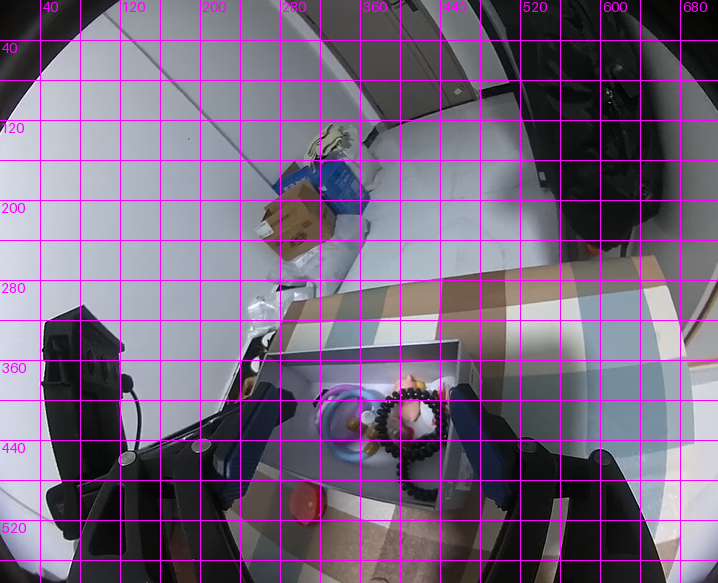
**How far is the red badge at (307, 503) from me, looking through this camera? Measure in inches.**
~7.5 inches.

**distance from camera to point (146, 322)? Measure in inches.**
~31.0 inches.

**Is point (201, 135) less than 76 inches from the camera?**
Yes.

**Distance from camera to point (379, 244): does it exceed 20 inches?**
Yes.

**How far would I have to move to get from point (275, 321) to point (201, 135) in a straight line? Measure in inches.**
~35.9 inches.

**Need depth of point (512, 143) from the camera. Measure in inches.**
~44.1 inches.

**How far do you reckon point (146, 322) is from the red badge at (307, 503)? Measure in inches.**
~36.5 inches.

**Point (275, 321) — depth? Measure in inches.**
~43.5 inches.

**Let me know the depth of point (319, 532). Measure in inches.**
~6.7 inches.

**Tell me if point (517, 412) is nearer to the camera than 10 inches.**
Yes.

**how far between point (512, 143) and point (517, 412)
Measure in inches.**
~56.0 inches.

